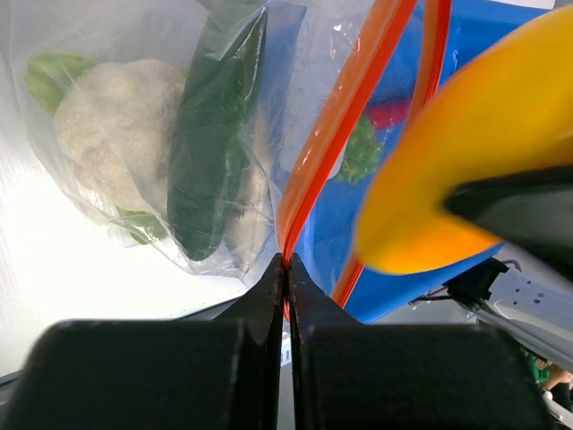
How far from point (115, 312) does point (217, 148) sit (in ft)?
0.616

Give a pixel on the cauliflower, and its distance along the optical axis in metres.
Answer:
(113, 125), 0.259 metres

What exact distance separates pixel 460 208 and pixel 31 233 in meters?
0.296

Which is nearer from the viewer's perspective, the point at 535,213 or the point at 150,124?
the point at 535,213

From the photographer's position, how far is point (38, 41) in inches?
9.02

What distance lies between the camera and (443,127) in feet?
0.368

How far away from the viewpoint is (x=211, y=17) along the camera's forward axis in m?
0.279

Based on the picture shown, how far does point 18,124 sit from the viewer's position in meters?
0.240

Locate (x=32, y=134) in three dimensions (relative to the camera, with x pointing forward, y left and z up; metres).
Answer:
(0.246, 0.177, 0.059)

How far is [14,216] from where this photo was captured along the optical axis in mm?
258

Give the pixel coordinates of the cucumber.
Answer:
(214, 152)

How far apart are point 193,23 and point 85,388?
0.307m

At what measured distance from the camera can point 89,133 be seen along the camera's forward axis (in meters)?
0.252

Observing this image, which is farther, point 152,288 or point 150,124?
point 152,288

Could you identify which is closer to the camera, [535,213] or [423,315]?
[535,213]

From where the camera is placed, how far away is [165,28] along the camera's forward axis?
0.270 meters

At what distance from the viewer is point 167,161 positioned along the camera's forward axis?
0.275 m

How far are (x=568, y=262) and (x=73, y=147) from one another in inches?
11.18

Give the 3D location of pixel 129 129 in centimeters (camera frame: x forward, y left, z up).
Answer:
(26.3, 11.6, 6.7)

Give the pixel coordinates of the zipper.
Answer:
(345, 134)
